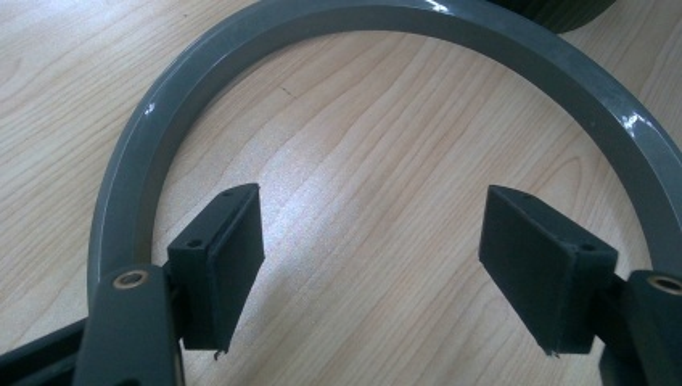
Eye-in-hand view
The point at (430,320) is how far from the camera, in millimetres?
142 millimetres
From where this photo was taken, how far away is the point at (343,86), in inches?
7.1 inches
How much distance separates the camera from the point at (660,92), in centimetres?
20.6 centimetres
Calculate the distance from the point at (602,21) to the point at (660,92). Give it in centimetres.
5.8 centimetres
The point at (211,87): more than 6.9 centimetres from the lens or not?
yes
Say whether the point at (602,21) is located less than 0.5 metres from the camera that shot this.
yes
